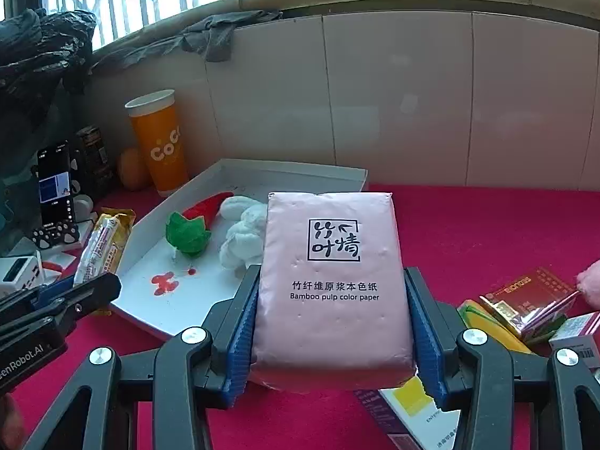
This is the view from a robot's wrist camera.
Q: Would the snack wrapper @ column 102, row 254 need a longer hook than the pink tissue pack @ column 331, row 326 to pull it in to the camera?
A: yes
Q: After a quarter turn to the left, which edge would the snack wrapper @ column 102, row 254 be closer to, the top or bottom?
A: bottom
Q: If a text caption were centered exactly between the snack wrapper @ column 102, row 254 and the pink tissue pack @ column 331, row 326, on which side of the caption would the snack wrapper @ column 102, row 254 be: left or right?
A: left
